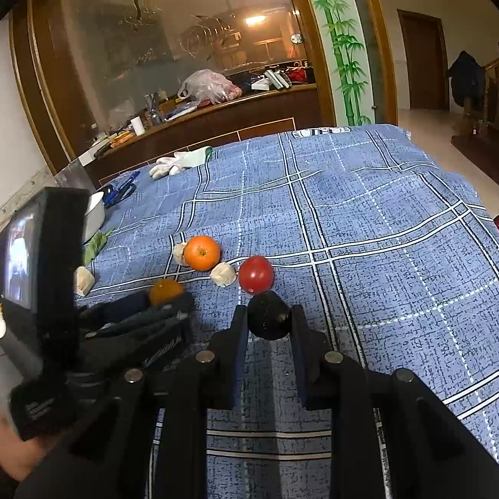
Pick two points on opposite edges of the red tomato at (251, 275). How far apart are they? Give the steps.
Physical size ≈ 2.9 cm
Opposite edges: (239, 280), (272, 268)
Apparent size = √((272 - 239)² + (280 - 268)²) = 35 px
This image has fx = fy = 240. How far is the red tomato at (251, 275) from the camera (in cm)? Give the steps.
Depth = focal length · physical size / apparent size = 240 · 2.9 / 35 = 19.9 cm
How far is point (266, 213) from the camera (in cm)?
27.7
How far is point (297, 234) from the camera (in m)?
0.240
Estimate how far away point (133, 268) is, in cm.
26.5
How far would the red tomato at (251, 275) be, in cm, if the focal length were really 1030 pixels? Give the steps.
Depth = focal length · physical size / apparent size = 1030 · 2.9 / 35 = 85.3 cm
